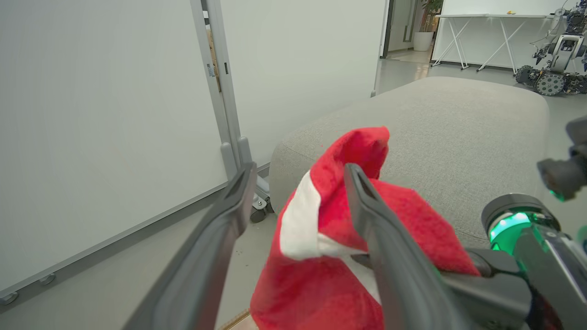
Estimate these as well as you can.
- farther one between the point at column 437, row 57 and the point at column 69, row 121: the point at column 437, row 57
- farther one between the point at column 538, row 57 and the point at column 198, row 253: the point at column 538, row 57
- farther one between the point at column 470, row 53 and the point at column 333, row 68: the point at column 470, row 53
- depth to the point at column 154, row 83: 58.5 cm
